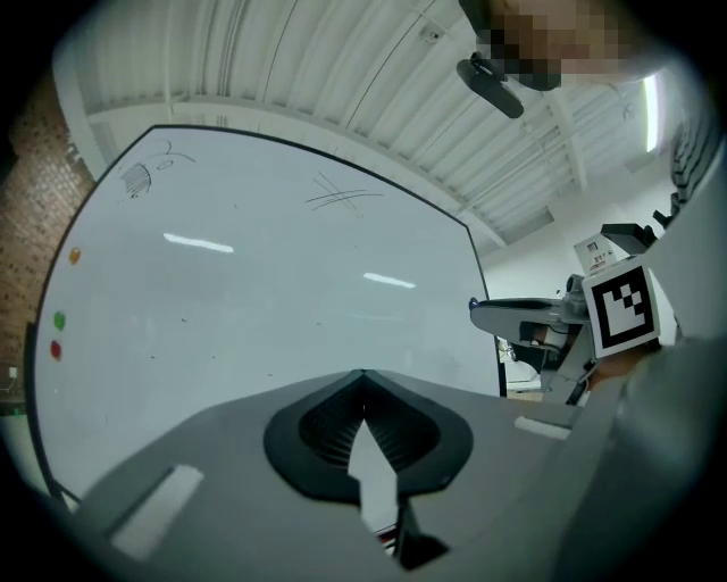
The surface at 398,309 is how far from the camera (millimeters)? Reply in plain English.
Estimated at 339 mm.
Checking: how far is the surface at 365,335 from my camera right now (millimeters)? Reply in plain English.
It's about 289 mm away.
What distance separates the surface at 435,281 from the camera (millimeters)? Reply in plain English.
Roughly 429 mm from the viewpoint.
If you measured from the camera, would the surface at 368,168 or the surface at 407,373 be closer? Reply in plain English.
The surface at 407,373.
